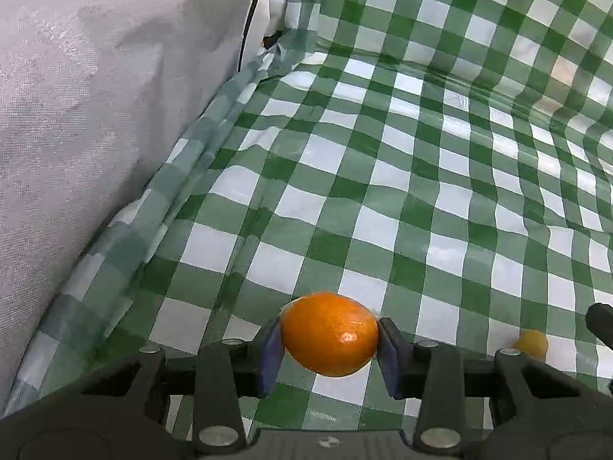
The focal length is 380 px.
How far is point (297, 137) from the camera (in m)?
0.330
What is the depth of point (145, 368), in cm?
8.0
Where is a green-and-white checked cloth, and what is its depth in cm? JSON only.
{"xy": [492, 128], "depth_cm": 41.5}
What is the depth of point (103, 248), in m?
0.202
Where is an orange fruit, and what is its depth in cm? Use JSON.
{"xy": [329, 332], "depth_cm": 13.2}
